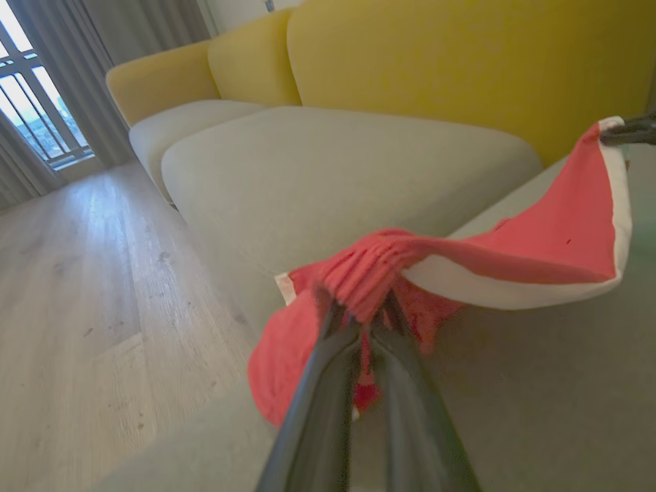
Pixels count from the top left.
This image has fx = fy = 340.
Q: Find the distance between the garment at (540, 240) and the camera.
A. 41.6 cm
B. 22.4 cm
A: B. 22.4 cm
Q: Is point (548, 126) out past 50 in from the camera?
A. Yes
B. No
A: B. No
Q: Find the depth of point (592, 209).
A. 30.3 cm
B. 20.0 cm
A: B. 20.0 cm
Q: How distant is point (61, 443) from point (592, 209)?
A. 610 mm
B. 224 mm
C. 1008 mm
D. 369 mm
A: C. 1008 mm
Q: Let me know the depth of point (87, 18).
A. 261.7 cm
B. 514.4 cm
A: A. 261.7 cm
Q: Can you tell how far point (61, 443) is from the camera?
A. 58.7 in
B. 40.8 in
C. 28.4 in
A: C. 28.4 in
